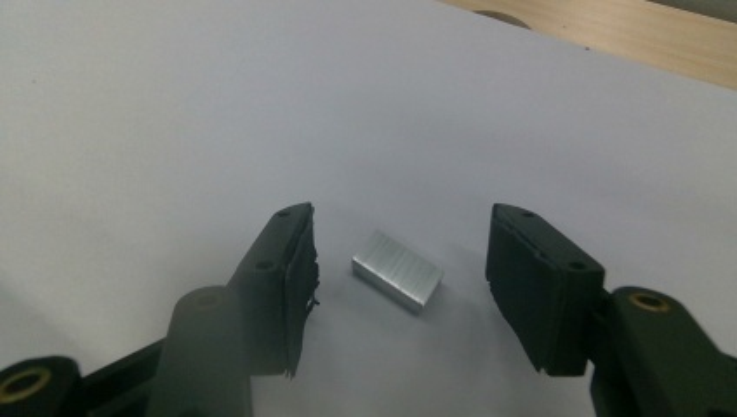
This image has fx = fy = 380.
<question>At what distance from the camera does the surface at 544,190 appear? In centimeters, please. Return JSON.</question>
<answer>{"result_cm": 13.1}</answer>
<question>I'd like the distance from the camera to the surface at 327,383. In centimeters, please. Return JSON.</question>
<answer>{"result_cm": 9.7}</answer>
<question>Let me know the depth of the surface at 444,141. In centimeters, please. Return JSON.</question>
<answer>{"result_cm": 14.2}</answer>
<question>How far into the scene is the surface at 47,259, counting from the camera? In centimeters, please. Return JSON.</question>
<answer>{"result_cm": 11.4}</answer>
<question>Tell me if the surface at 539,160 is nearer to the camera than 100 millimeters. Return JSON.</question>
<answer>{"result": false}</answer>
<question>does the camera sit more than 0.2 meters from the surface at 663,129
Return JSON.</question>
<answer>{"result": false}</answer>
